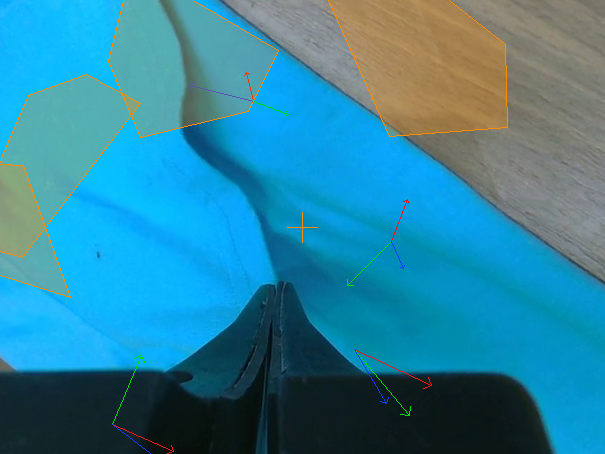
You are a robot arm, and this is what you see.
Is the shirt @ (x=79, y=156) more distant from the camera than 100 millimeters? yep
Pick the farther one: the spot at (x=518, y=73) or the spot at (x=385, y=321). the spot at (x=385, y=321)
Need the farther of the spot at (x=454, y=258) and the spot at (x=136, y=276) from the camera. the spot at (x=136, y=276)
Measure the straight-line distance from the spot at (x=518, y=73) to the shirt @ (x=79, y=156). 176 millimeters
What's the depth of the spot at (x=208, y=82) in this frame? 170 millimeters
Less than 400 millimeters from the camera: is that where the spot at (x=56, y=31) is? yep
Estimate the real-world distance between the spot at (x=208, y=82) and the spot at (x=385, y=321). 114 millimeters
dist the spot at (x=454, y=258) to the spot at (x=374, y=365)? 55 millimeters
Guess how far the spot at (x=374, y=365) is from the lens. 176 millimeters
